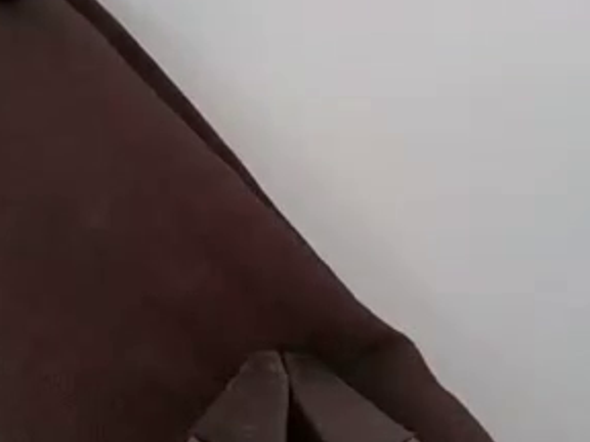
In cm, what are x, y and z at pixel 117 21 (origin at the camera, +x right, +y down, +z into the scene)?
(-4.6, -5.2, 17.3)

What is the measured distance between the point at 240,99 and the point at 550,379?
0.09 metres

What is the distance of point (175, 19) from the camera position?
0.17 m

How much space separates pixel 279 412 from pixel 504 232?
3.21 inches

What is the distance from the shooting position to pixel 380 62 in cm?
16.3

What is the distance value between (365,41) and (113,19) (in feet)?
0.20

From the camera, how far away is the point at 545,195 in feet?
0.49

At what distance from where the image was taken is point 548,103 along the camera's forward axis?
157 mm

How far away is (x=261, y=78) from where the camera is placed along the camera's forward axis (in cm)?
16.3

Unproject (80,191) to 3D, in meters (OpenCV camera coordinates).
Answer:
(-0.048, -0.007, 0.145)

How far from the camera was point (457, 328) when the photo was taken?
140mm

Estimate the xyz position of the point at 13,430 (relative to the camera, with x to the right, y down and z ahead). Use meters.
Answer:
(-0.059, 0.044, 0.131)

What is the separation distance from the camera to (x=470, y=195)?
0.15 meters

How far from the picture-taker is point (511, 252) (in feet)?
0.47

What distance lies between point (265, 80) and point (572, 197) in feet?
0.24

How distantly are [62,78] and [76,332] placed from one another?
0.06 m

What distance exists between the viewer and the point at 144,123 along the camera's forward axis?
0.15m

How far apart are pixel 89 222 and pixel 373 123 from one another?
2.67 inches
